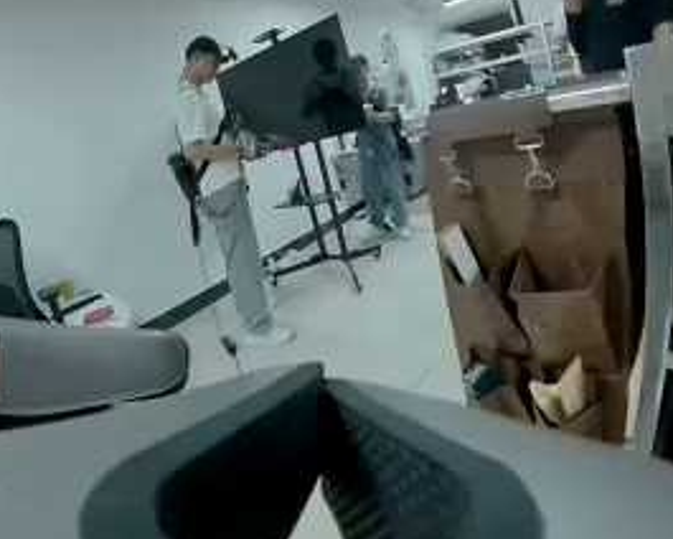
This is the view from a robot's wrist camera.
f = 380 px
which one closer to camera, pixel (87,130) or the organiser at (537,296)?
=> The organiser at (537,296)
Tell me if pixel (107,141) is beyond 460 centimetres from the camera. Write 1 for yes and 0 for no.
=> 0
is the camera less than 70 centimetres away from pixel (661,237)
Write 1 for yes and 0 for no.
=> 1
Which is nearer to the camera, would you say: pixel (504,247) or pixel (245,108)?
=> Pixel (504,247)
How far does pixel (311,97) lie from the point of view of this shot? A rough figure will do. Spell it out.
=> Two hundred seventeen centimetres
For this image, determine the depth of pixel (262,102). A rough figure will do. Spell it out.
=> Two hundred thirty-seven centimetres
